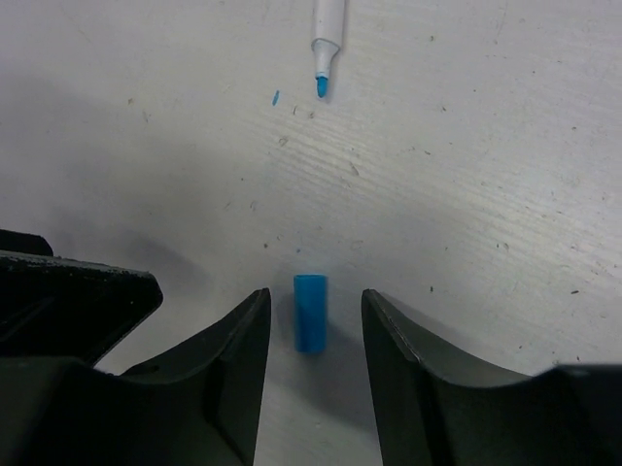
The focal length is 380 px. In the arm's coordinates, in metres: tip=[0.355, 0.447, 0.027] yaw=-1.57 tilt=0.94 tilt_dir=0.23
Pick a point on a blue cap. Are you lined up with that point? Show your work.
Blue cap: at (309, 286)
Going straight down, the gripper lands at: (318, 284)
Offset right in the image ~ -0.003 m
Offset up in the image ~ -0.001 m
Image right, in the arm's axes = (cos(yaw), sin(yaw)) = (cos(-1.57), sin(-1.57)) = (0.001, -1.000)
Image up, in the arm's axes = (-sin(yaw), cos(yaw)) = (1.000, 0.001)
Move = offset right * image right + offset up * image up = -0.003 * (0.001, -1.000) + (-0.001) * (1.000, 0.001) = (-0.001, 0.003) m
New position = tip + move = (0.355, 0.447) + (-0.001, 0.003) = (0.354, 0.450) m
Distance to move = sqrt((-0.001)**2 + 0.003**2) = 0.003 m
Lined up (within 0.02 m)? 0.003 < 0.02, so yes
